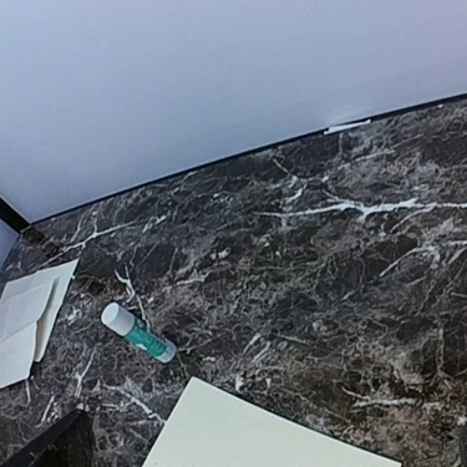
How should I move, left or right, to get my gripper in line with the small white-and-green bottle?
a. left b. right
a
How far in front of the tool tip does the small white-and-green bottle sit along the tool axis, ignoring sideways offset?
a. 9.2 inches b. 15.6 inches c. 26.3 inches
a
